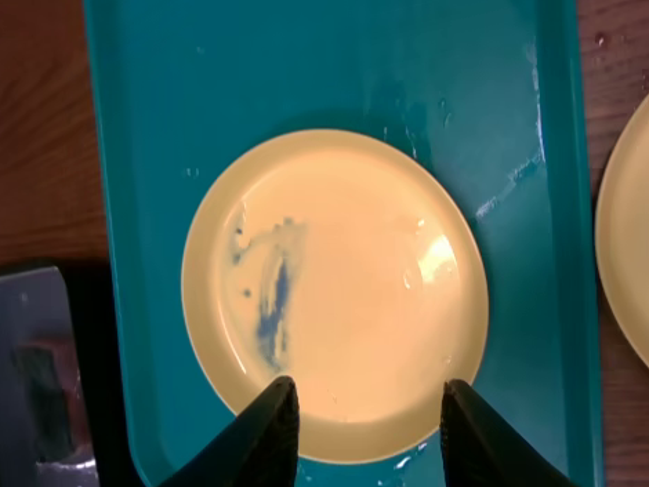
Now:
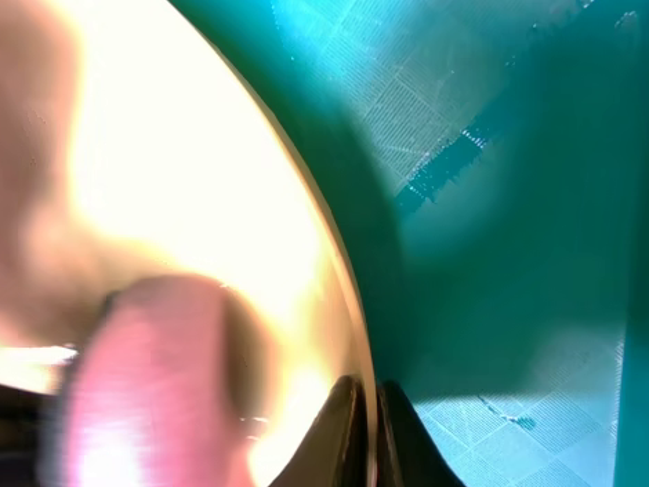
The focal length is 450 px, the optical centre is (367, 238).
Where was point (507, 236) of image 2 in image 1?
[507, 234]
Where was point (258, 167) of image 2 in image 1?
[418, 210]
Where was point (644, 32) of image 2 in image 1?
[544, 169]
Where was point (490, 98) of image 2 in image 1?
[499, 187]
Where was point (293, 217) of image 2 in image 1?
[429, 228]
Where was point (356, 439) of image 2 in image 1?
on the gripper
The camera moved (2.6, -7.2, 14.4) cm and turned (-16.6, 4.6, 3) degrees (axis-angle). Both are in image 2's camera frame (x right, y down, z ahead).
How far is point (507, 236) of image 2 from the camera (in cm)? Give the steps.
Same point in image 1: (507, 234)
Lens distortion: small
With the camera's turn undone = (507, 234) rotated by (16.6, -4.6, -3) degrees = (470, 94)
Shift in y = 94 − 236 = -142 px
Pixels from centre = 94 − 238 = -144 px
Depth = (focal length × move down − pixels from centre × move ahead) / shift = (450 × (-7.2) − (-144) × 14.4) / (-142) = (-3240 − (-2073.6)) / (-142) = -1166.4 / (-142) = 8.2 cm
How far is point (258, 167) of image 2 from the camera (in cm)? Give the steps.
Same point in image 1: (418, 210)
Lens distortion: small
With the camera's turn undone = (418, 210) rotated by (16.6, -4.6, -3) degrees = (378, 71)
Shift in x = 378 − 258 = 120 px
Pixels from centre = 378 − 367 = 11 px
Depth = (focal length × move right − pixels from centre × move ahead) / shift = (450 × 2.6 − 11 × 14.4) / 120 = (1170 − 158.4) / 120 = 1011.6 / 120 = 8.4 cm
